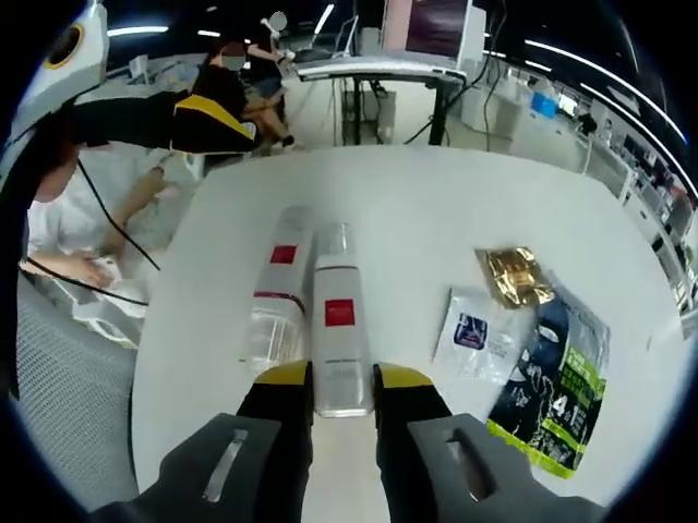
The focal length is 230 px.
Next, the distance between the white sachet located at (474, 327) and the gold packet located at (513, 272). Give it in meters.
The distance is about 0.069 meters.

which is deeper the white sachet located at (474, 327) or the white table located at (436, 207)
The white table is farther.

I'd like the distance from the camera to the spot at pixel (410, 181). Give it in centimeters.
It's roughly 24.9 centimeters from the lens.

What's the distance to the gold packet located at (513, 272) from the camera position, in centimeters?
Roughly 15.7 centimeters from the viewpoint.

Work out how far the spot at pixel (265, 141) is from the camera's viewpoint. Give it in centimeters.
130.3 centimeters, roughly.

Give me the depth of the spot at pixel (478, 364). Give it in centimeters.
Approximately 11.8 centimeters.

